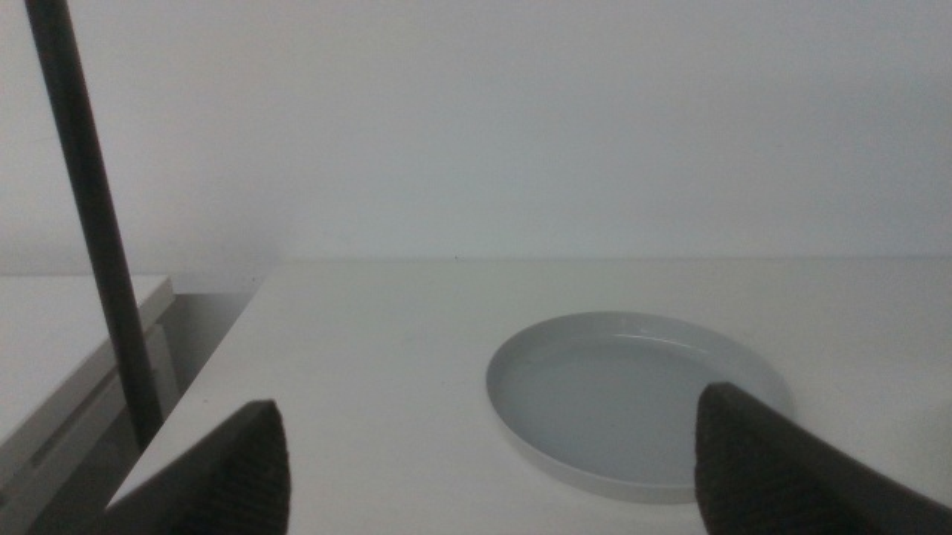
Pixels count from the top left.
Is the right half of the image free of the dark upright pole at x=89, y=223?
yes
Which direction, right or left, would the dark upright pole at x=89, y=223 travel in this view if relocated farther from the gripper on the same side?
left
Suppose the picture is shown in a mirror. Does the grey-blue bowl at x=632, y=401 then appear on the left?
yes
